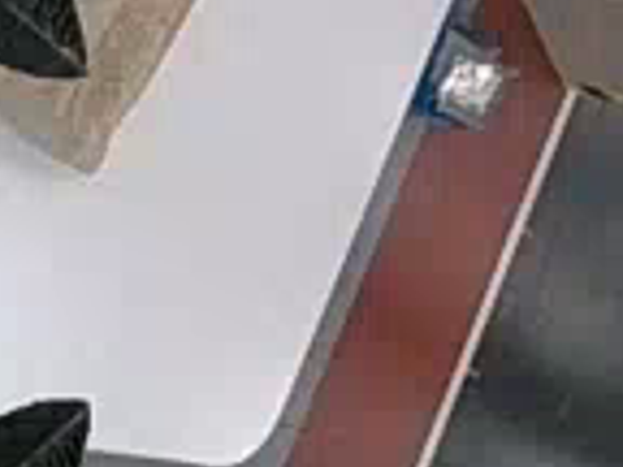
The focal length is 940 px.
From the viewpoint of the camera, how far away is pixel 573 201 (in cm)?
358.3

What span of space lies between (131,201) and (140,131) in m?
0.030

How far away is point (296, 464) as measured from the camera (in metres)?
2.337

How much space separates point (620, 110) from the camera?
3.781m

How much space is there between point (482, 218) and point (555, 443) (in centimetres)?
193.3

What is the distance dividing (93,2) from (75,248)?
0.100 meters

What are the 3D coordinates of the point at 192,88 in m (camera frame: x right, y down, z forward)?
(-0.050, -0.063, 0.419)

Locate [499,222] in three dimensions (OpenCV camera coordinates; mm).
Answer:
(615, -35, 3005)

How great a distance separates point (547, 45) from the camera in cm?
285.1

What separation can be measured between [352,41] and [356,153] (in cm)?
6.9

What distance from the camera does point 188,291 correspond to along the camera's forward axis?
1.494 feet

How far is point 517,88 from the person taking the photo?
282.8 cm

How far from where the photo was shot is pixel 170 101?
1.343ft

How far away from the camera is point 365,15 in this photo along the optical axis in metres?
0.510

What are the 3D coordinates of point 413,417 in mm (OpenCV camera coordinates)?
(319, 565, 2876)

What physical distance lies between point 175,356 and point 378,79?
196 mm

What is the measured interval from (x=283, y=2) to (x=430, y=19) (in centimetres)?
14.7

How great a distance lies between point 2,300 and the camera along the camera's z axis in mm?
367
